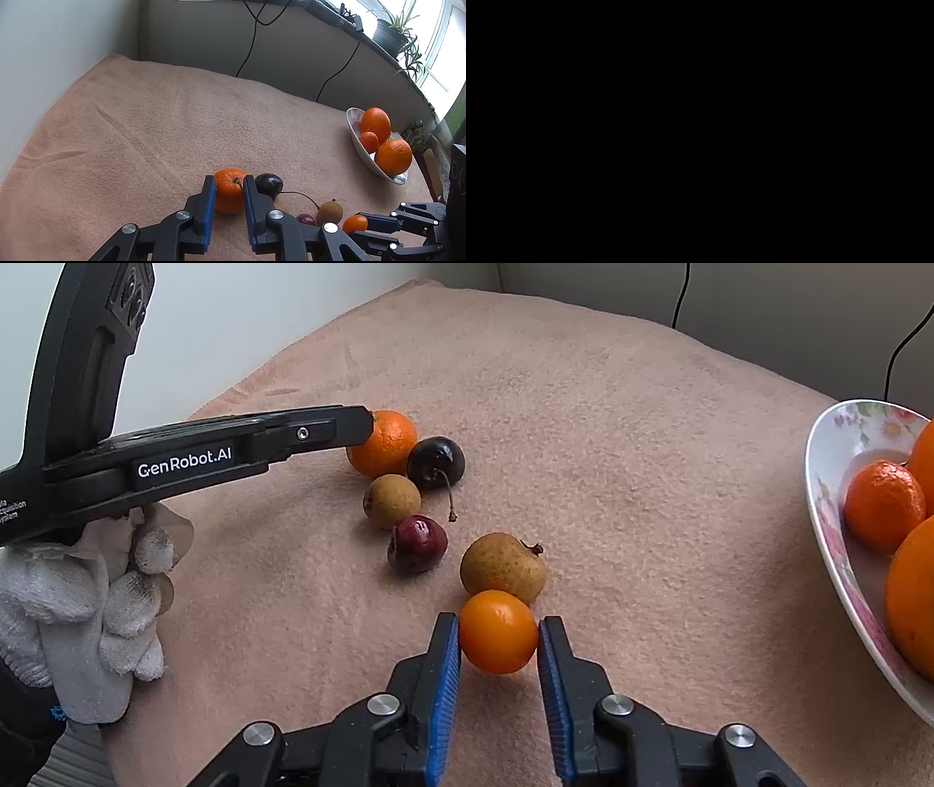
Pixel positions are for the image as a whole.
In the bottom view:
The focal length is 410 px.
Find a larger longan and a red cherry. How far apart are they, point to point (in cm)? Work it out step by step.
Larger longan: pixel (503, 567), depth: about 13.9 cm
Red cherry: pixel (418, 541), depth: about 15.8 cm
Offset across the image: about 3.3 cm
Depth offset = 15.8 - 13.9 = 1.9 cm
Total distance = sqrt(offset across the image^2 + depth offset^2) = sqrt(3.3^2 + 1.9^2) = 3.8 cm
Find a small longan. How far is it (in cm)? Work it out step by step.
Position in the image: (391, 502)
Edges: (367, 516), (414, 484)
Apparent size = sqrt((414 - 367)^2 + (516 - 484)^2) = 57 px
True size: about 2.6 cm
Depth = focal length * true size / apparent size = 410 * 2.6 / 57 = 18.7 cm
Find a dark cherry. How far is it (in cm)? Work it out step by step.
Position in the image: (434, 460)
Edges: (404, 470), (466, 459)
Apparent size = sqrt((466 - 404)^2 + (470 - 459)^2) = 63 px
True size: about 2.9 cm
Depth = focal length * true size / apparent size = 410 * 2.9 / 63 = 18.9 cm
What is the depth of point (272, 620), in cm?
16.1
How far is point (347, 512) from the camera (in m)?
0.196
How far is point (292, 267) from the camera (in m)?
0.303
